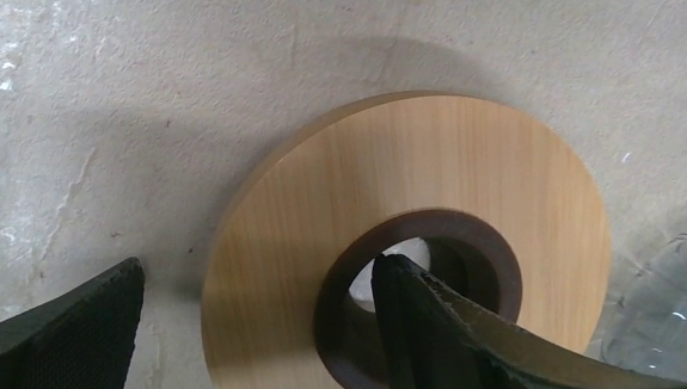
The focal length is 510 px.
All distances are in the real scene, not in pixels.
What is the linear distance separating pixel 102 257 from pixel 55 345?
0.06m

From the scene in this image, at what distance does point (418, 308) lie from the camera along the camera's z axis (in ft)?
0.35

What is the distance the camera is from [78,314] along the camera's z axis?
93 millimetres

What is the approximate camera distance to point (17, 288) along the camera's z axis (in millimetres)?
138

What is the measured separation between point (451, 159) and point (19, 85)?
0.11 metres

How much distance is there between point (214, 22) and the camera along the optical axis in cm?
13.0

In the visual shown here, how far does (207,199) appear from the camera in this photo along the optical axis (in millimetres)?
145

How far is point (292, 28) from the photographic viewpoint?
136 mm

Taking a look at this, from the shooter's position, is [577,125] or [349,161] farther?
[577,125]

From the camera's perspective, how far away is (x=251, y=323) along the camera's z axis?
0.13 m

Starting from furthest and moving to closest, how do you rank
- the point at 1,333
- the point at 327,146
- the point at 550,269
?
the point at 550,269 > the point at 327,146 > the point at 1,333

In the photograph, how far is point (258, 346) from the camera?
0.14m

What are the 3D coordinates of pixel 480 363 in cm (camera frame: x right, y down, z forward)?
(2.0, 2.4, 7.7)

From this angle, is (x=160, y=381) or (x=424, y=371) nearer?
(x=424, y=371)

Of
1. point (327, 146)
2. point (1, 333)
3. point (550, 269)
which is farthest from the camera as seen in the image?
point (550, 269)

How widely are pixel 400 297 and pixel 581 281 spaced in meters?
0.07

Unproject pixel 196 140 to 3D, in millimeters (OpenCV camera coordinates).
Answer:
(-41, -15, 139)

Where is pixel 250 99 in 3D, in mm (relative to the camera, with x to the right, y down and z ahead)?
(-26, -26, 139)

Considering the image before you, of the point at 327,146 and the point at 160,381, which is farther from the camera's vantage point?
the point at 160,381

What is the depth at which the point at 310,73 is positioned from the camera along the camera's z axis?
14.1 cm

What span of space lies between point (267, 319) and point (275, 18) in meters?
0.08

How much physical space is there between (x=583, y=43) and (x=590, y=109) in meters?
0.02

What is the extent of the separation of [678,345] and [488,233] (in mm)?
84
